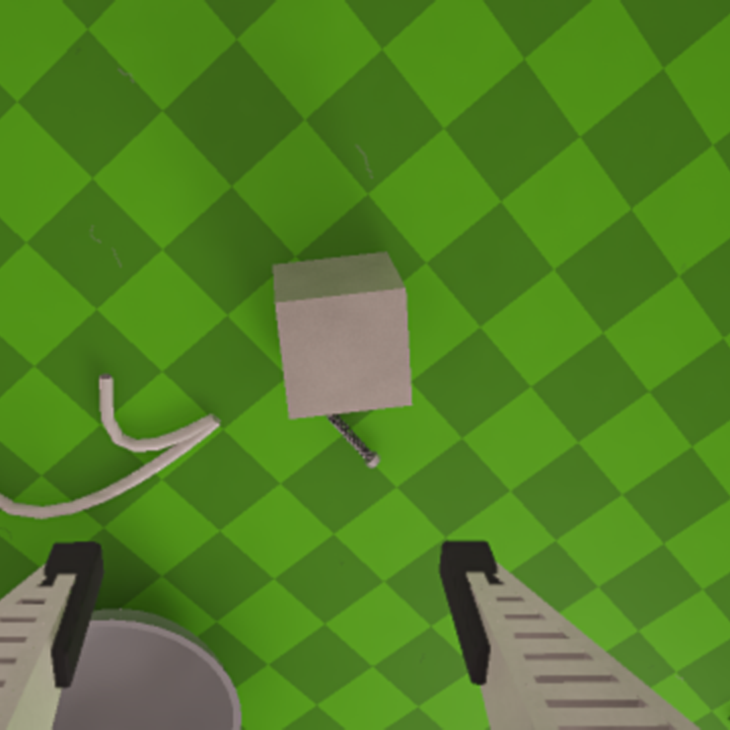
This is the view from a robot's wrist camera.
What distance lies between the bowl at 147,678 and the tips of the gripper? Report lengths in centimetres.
22.4 centimetres.
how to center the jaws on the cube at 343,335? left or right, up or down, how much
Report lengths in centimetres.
Right 2.1 centimetres and up 0.0 centimetres.
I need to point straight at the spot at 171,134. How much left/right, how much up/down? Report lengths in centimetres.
Left 3.2 centimetres and up 5.4 centimetres.
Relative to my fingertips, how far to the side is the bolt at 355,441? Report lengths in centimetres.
Right 3.0 centimetres.
